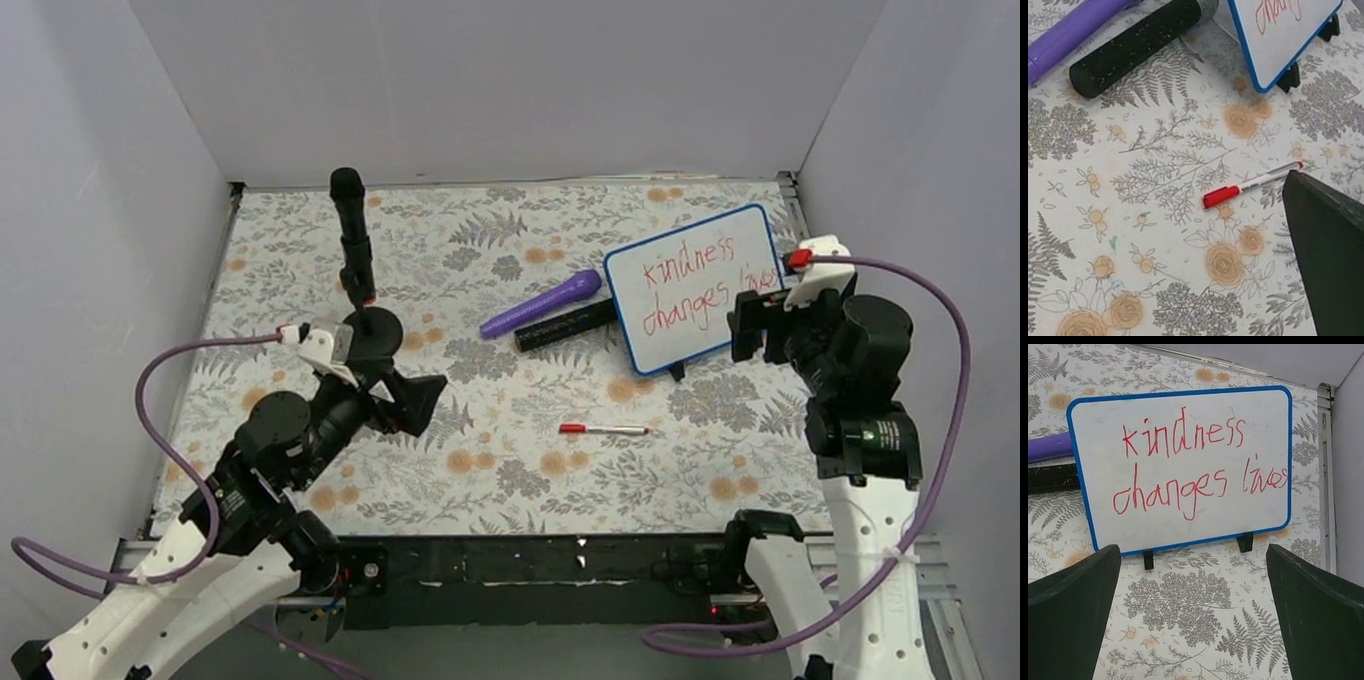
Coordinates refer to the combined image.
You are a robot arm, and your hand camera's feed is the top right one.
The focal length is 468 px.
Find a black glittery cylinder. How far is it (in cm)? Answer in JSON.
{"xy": [1144, 43], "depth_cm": 49.3}
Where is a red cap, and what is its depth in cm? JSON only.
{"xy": [1222, 195], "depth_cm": 46.0}
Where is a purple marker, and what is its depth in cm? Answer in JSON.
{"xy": [1080, 20], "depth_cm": 47.6}
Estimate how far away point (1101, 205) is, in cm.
41.4
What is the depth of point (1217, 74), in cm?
55.9
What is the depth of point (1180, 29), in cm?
53.2
